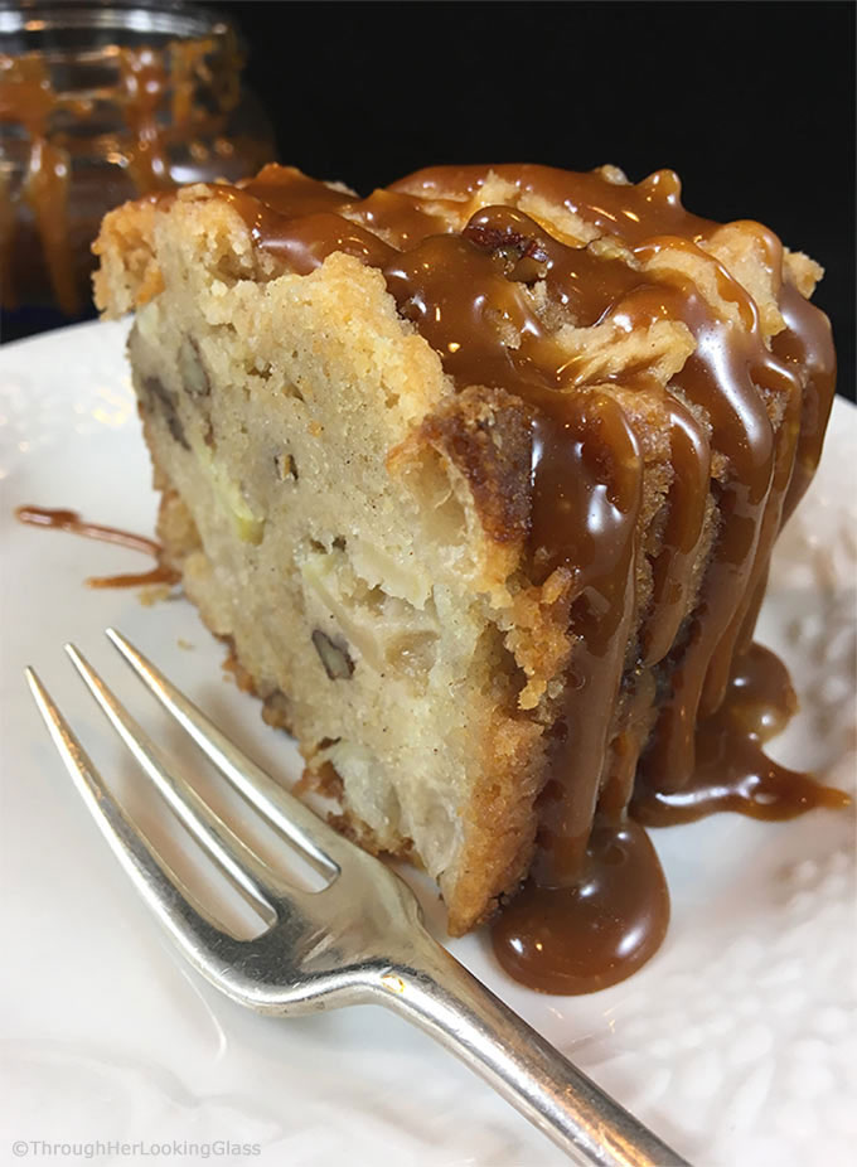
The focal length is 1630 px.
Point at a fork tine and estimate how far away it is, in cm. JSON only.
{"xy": [134, 845], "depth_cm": 19.4}
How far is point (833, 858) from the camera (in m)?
0.20
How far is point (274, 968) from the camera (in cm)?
18.3
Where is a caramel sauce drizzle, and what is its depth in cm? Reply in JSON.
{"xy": [102, 537], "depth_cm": 26.1}
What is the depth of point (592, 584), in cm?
17.3
